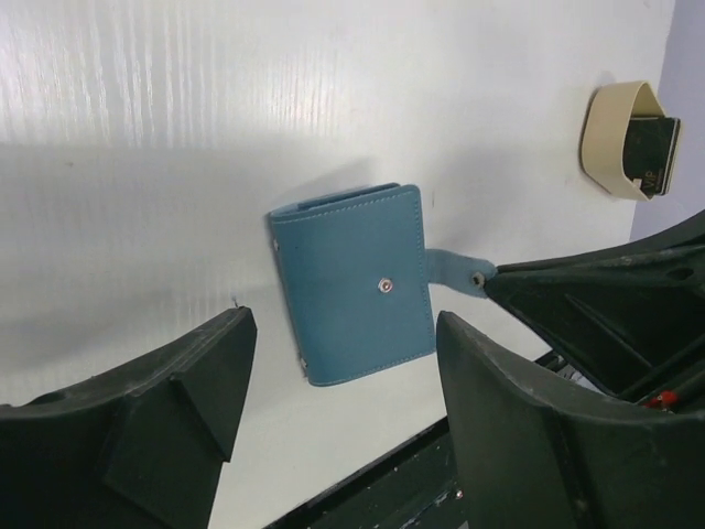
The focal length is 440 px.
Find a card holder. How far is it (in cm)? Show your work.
Position in the image: (358, 267)
Edges: (288, 301), (461, 255)
Size in pixels = sqrt((461 - 288)^2 + (301 - 255)^2) = 179 px
True size: about 9.6 cm
Depth = focal length * true size / size in pixels = 440 * 9.6 / 179 = 23.6 cm
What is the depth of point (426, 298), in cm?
25.0
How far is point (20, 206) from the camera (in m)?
0.147
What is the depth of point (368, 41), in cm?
23.5
